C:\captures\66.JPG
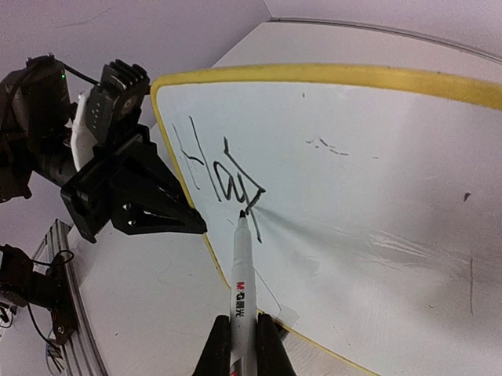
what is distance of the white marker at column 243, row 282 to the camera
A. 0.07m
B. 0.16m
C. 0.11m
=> C
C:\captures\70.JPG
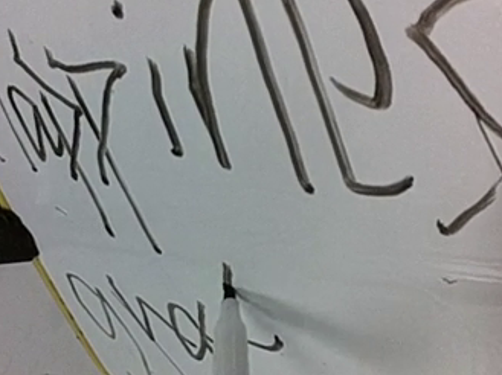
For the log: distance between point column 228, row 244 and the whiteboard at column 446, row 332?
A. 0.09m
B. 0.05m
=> B
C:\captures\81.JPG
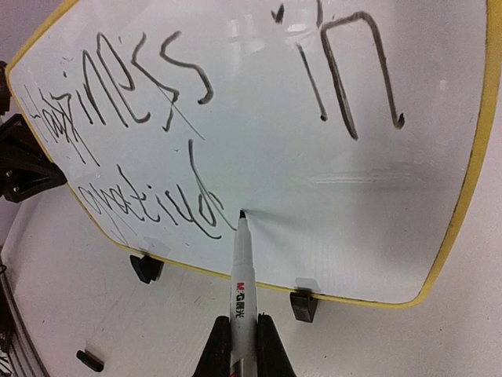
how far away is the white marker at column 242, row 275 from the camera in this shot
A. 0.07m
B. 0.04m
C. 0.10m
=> C
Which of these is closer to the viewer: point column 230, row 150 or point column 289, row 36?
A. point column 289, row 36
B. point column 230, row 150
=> A
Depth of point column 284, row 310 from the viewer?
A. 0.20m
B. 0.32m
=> A
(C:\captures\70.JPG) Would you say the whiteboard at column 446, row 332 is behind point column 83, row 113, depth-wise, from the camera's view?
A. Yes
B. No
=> B
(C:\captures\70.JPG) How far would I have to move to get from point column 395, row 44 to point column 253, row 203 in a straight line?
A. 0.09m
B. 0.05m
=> B
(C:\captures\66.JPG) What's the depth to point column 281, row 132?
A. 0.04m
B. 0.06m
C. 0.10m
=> C
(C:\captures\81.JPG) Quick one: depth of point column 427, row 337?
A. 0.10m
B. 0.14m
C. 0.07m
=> B
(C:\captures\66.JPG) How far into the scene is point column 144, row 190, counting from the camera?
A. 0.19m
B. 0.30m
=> A
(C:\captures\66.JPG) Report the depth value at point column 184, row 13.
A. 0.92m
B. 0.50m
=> B
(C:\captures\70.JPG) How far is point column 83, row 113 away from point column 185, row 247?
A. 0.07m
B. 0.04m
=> B
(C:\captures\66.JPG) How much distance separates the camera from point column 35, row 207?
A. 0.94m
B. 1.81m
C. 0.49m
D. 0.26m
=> C
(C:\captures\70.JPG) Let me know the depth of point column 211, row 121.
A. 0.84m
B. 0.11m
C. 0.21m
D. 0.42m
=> B
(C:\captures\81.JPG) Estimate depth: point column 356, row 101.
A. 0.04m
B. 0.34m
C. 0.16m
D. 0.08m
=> D
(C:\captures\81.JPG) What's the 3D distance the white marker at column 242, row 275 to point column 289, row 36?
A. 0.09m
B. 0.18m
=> A
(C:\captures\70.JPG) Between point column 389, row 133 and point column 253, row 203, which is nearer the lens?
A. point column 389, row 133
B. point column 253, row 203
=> A
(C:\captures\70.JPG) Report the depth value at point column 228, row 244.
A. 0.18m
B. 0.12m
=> B
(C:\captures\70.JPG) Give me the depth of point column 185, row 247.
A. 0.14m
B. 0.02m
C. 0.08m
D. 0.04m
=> A
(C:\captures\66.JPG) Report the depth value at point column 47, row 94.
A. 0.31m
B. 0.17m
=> B
